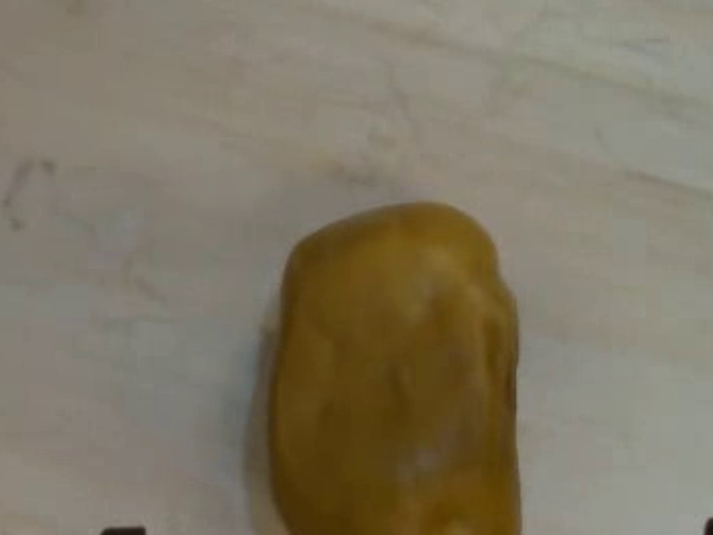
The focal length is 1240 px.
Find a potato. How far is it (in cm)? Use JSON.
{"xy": [398, 402], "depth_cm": 27.0}
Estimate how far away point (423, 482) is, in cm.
26.2
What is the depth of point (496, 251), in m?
0.295
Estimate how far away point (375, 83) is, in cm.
34.0
